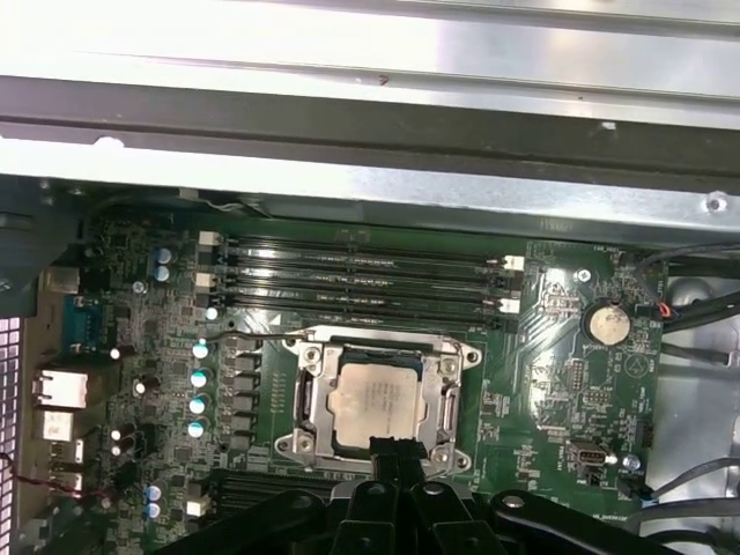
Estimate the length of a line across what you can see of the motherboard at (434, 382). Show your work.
True size ≈ 28.5 cm
Endpoints: (120, 382), (656, 382)
Size in pixels = 656 - 120 = 536 px
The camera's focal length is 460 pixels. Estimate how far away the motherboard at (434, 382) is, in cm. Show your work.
Distance = focal length * true size / size in pixels = 460 * 28.5 / 536 = 24.5 cm
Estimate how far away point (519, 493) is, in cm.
11.0
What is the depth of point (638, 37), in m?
0.25
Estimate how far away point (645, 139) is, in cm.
8.5
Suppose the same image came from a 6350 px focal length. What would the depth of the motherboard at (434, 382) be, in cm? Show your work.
Distance = focal length * true size / size in pixels = 6350 * 28.5 / 536 = 337.6 cm
